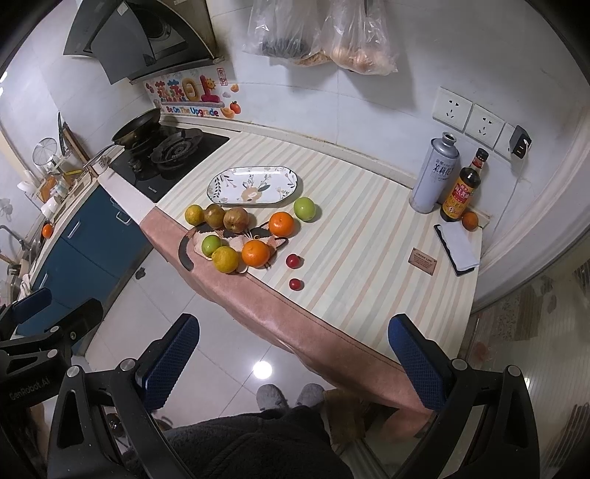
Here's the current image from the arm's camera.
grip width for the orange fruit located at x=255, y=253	65 mm
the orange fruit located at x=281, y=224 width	63 mm
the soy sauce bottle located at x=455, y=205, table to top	224 mm
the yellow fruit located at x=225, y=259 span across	60 mm
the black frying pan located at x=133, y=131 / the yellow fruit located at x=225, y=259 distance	915 mm
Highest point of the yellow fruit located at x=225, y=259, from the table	62 mm
